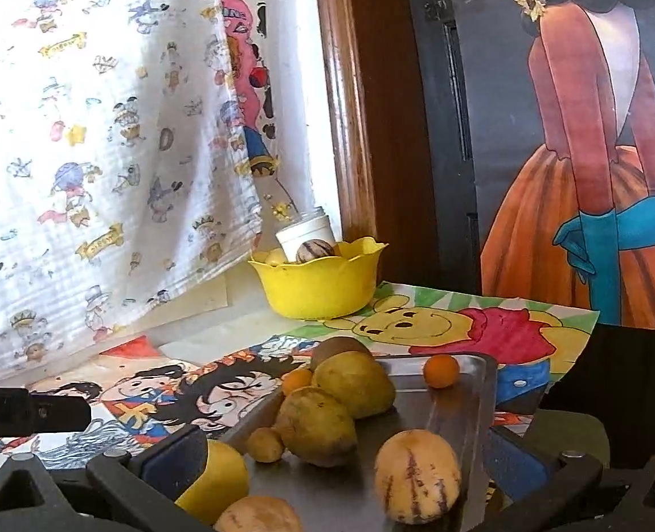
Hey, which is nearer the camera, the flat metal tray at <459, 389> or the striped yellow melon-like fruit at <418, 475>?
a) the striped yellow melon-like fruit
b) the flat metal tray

a

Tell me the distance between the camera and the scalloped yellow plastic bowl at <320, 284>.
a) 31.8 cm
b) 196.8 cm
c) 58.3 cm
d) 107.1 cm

c

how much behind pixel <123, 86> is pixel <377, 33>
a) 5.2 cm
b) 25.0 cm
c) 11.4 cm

b

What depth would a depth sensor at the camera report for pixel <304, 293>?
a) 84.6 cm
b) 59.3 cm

b

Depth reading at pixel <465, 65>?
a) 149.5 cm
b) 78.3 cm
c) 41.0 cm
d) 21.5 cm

b

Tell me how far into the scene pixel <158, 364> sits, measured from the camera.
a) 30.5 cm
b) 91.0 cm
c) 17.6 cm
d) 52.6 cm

d

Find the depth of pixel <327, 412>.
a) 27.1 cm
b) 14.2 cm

a

